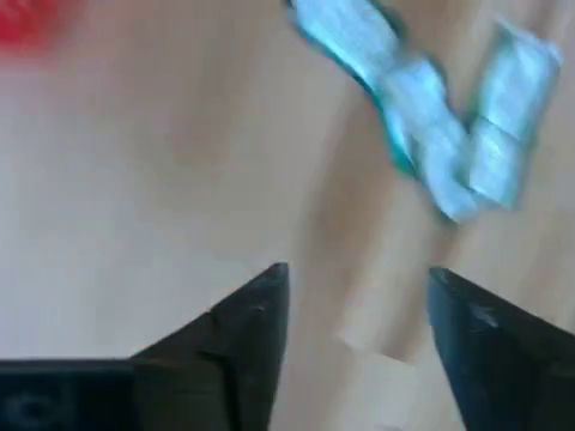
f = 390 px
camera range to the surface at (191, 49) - 18.5 cm
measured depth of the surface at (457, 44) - 18.8 cm
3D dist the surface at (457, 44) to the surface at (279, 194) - 11.8 cm
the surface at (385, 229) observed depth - 19.9 cm
